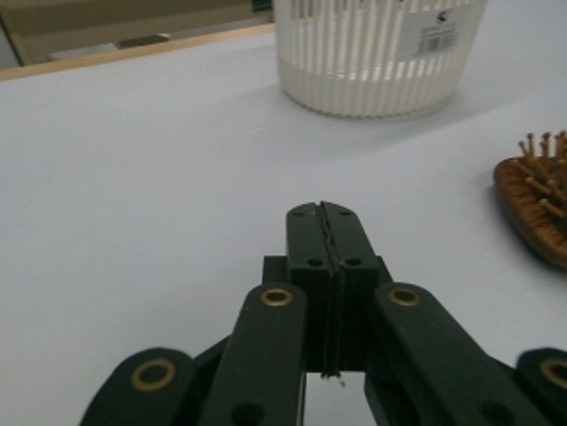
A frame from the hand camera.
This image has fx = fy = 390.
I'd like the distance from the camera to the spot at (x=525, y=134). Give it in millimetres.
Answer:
268 millimetres
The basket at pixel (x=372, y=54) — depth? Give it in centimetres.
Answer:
24.5 centimetres
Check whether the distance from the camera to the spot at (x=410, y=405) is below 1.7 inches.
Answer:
nope
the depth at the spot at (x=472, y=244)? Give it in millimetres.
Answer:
190 millimetres
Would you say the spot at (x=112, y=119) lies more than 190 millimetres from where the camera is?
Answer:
yep
